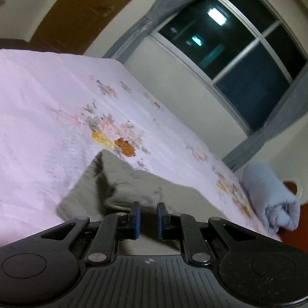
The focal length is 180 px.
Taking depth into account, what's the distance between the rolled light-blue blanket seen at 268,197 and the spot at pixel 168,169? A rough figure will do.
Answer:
Roughly 37in.
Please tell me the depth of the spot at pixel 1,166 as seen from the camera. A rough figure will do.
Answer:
Roughly 6in.
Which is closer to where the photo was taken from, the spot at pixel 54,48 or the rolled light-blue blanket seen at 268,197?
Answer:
The rolled light-blue blanket seen at 268,197.
